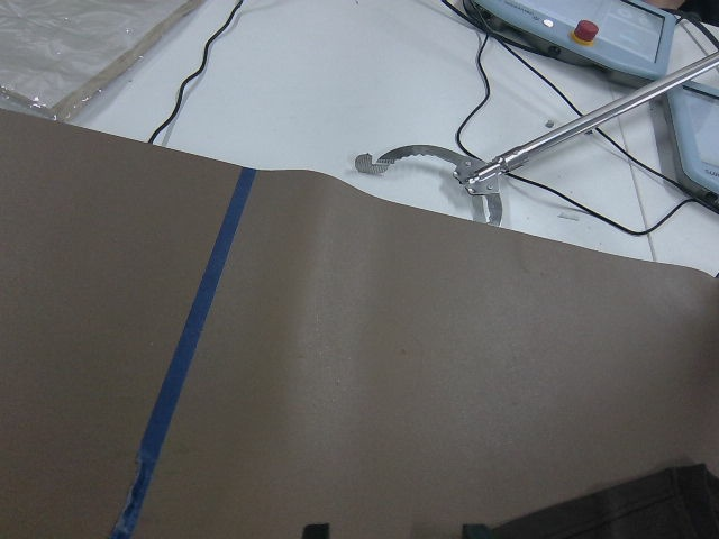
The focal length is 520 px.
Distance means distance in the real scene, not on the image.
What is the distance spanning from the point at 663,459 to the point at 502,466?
4.04 inches

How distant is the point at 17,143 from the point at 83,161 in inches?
1.71

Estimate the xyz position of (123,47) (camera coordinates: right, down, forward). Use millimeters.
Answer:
(-252, -239, 555)

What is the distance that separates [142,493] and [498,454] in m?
0.182

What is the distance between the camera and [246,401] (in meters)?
0.275

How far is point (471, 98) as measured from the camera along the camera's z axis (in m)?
0.645

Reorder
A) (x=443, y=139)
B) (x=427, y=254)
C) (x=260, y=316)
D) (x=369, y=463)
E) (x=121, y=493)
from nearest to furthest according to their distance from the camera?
(x=121, y=493), (x=369, y=463), (x=260, y=316), (x=427, y=254), (x=443, y=139)

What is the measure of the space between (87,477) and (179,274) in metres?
0.117

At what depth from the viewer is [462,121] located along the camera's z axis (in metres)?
0.617

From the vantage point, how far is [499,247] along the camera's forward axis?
37.1 centimetres

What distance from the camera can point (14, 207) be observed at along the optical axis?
0.311m

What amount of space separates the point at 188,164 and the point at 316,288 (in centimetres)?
12.7

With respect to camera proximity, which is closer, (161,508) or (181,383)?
(161,508)

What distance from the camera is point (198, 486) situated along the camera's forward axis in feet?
0.813

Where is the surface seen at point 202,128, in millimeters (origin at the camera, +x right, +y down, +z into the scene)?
(-159, -145, 527)

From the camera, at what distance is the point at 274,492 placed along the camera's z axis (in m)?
0.253

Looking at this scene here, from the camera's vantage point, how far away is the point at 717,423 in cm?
32.6

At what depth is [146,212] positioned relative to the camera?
0.328 m

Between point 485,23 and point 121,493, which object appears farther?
point 485,23

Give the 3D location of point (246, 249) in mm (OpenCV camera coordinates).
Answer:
(-71, -14, 327)

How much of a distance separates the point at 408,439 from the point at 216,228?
0.174m

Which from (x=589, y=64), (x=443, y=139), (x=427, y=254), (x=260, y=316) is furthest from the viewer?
(x=589, y=64)

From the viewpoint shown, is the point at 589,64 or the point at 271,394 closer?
the point at 271,394
